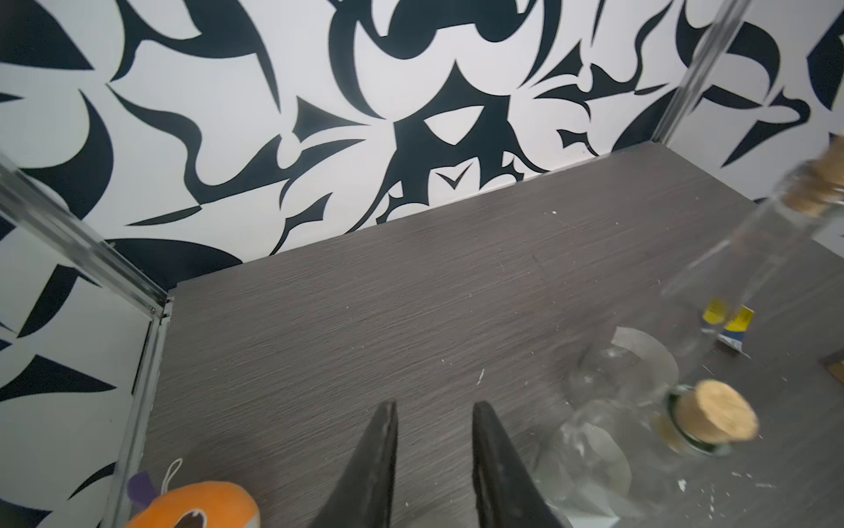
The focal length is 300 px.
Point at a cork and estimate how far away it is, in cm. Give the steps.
Location: (713, 415)
Edge pixels: (705, 442), (731, 387)
Apparent size = √((731 - 705)² + (442 - 387)²) = 61 px
Real size ≈ 2.6 cm
Depth = focal length · real size / apparent size = 300 · 2.6 / 61 = 12.8 cm
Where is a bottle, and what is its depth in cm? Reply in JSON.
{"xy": [740, 265], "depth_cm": 18.8}
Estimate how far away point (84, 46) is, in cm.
32.3
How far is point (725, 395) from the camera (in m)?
0.132
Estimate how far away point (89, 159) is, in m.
0.388
